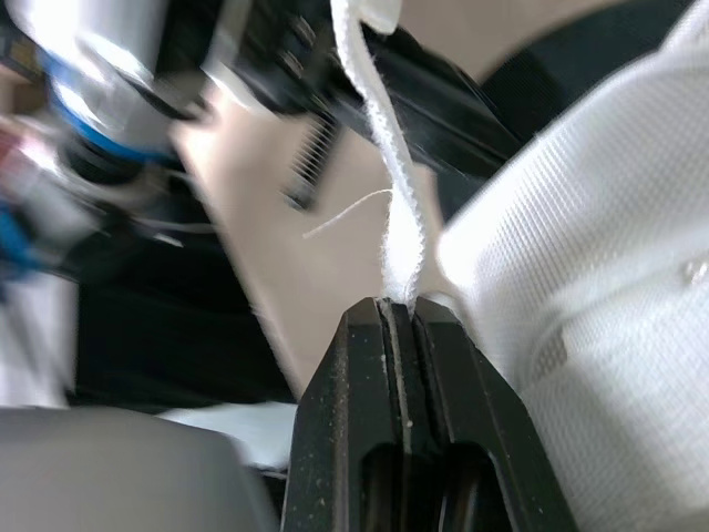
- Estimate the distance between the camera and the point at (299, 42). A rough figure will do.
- 12 centimeters
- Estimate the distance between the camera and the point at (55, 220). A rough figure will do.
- 25 centimeters
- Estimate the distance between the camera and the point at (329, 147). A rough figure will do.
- 18 centimeters
